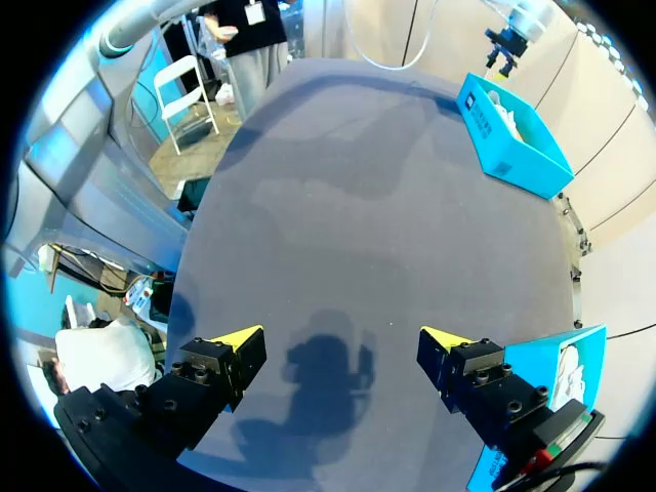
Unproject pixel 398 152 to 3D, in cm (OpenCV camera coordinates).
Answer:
(12.5, -22.5, 43.7)

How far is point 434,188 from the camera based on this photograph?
40.9cm

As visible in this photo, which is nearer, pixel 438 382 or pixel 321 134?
pixel 438 382

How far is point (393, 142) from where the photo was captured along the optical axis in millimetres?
447

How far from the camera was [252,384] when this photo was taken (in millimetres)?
275

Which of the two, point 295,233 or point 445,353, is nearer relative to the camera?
point 445,353

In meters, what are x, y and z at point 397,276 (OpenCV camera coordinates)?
(0.089, 0.039, 0.344)

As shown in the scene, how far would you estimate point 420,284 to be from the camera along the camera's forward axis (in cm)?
34.1

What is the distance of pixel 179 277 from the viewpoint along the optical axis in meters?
0.325

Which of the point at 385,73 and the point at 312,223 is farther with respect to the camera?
the point at 385,73

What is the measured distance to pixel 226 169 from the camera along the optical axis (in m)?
0.408

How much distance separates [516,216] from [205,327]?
0.705 m

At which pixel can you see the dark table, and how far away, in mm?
(359,227), 371 mm

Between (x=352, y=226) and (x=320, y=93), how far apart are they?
46.0cm

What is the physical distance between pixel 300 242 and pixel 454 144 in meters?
0.469

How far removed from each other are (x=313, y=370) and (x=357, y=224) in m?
0.251

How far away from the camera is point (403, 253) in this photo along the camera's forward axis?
358 mm

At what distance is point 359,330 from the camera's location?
0.314m
